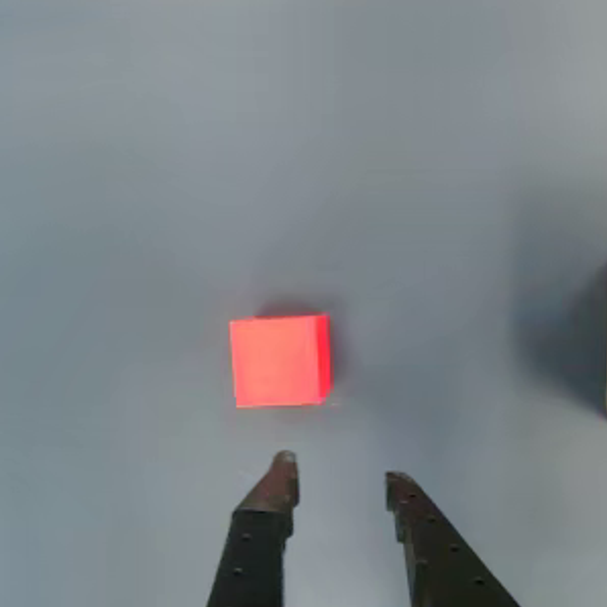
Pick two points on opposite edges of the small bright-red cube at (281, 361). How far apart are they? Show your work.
Physical size ≈ 2.8 cm
Opposite edges: (279, 318), (283, 404)
Size in the image = √((283 − 279)² + (404 − 318)²) = 86 px
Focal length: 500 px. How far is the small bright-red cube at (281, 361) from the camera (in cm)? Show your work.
Distance from the camera = focal length × physical size ÷ size in the image = 500 × 2.8 ÷ 86 = 16.3 cm
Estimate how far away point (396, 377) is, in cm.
18.6
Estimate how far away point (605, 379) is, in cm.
17.9
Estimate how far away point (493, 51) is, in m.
0.171
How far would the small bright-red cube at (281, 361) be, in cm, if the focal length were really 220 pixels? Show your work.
Distance from the camera = focal length × physical size ÷ size in the image = 220 × 2.8 ÷ 86 = 7.2 cm
